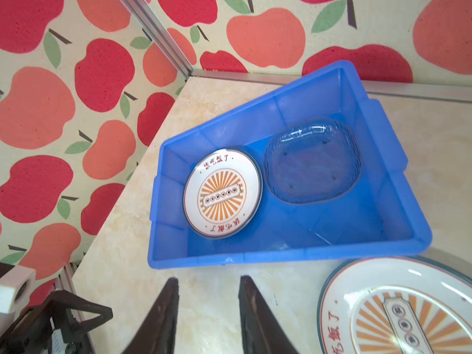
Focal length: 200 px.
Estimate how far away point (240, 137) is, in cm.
41.6
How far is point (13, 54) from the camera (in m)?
0.433
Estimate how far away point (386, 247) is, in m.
0.192
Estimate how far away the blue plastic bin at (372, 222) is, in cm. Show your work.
Physical size ≈ 37.3 cm
Edges: (157, 170), (406, 156)
Size in pixels = √((406 - 157)² + (170 - 156)²) = 249 px
Depth = focal length · physical size / size in pixels = 200 · 37.3 / 249 = 30.0 cm
